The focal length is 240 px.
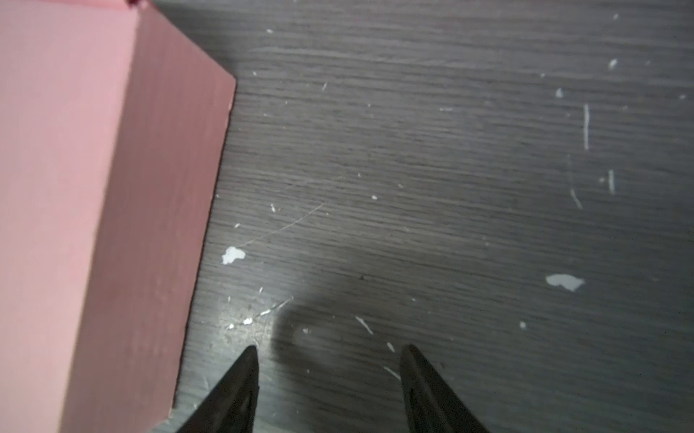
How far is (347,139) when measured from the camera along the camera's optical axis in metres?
0.106

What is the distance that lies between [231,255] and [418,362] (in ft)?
0.281

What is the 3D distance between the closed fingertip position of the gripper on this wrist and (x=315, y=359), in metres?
0.014

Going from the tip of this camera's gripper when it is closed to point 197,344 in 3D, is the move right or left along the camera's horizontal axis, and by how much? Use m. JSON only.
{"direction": "left", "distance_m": 0.061}

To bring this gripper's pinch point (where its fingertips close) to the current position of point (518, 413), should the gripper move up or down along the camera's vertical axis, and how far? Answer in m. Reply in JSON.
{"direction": "down", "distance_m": 0.020}

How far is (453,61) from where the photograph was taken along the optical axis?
10.1 cm

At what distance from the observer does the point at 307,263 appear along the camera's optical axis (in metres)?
0.106

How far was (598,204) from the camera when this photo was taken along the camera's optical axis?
0.093 m

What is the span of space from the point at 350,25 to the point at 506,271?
4.64 inches

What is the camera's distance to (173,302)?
10.3 centimetres

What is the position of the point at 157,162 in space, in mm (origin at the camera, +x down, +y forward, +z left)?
(-19, 86, 62)

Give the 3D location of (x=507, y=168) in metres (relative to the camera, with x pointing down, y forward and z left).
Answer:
(-0.019, 0.098, -0.071)

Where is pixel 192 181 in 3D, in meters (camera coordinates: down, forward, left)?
(-0.014, 0.101, 0.058)

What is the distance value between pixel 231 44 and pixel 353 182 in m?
0.084

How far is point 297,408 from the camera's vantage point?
105 mm

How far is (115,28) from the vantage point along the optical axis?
0.248ft

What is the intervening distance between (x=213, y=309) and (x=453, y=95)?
0.448ft

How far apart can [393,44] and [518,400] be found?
145mm

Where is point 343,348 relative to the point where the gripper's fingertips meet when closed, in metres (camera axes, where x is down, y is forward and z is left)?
(0.001, 0.009, -0.006)

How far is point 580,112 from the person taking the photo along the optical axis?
95mm

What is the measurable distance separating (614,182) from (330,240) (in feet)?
0.367

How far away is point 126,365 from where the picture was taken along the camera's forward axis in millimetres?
88
